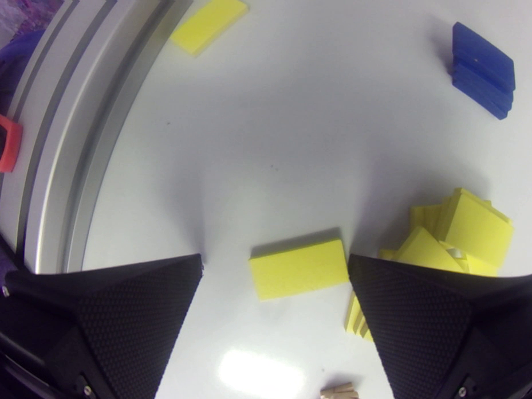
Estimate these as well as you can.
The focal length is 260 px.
Depth reading at the single brick in cm?
Answer:
11
Along its longest axis, how long is the single brick in cm?
Answer:
4
